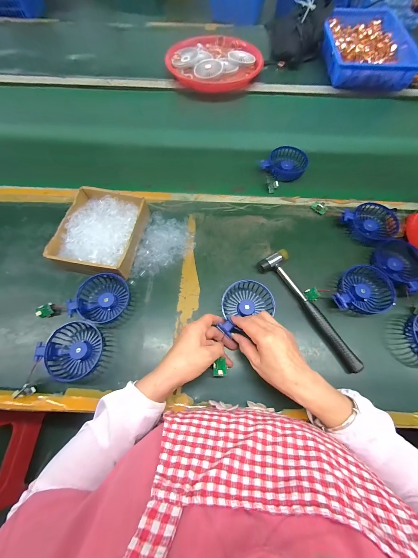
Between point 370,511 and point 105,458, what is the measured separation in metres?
0.278

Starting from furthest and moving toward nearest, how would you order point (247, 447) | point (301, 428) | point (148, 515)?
1. point (301, 428)
2. point (247, 447)
3. point (148, 515)

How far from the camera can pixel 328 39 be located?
2.239ft

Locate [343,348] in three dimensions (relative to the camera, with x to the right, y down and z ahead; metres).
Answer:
(0.222, 0.114, 0.374)

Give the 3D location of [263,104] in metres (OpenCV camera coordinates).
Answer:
(0.155, -0.497, 0.650)

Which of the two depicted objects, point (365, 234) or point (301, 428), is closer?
point (301, 428)

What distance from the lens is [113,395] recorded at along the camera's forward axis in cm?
30.6

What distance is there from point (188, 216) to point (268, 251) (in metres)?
0.185

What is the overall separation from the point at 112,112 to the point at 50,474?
0.777 metres

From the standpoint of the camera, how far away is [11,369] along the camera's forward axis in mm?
388

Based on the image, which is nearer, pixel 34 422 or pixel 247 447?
pixel 247 447

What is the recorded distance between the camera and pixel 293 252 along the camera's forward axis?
45.7 cm

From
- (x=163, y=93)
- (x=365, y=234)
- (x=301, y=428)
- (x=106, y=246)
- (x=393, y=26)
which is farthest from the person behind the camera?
(x=393, y=26)

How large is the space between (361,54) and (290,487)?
996 millimetres

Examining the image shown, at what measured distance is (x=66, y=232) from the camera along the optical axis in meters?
0.420

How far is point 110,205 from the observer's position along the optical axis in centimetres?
45.6

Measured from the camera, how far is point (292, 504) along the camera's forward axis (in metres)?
0.198

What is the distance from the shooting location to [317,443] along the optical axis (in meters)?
0.252

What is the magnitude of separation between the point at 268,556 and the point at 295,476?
6.9cm

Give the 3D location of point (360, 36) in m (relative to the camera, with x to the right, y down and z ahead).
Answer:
(0.480, -0.765, 0.720)

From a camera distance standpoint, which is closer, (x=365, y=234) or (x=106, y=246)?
(x=106, y=246)

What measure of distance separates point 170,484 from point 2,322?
15.79 inches

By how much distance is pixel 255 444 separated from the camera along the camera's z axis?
248 millimetres
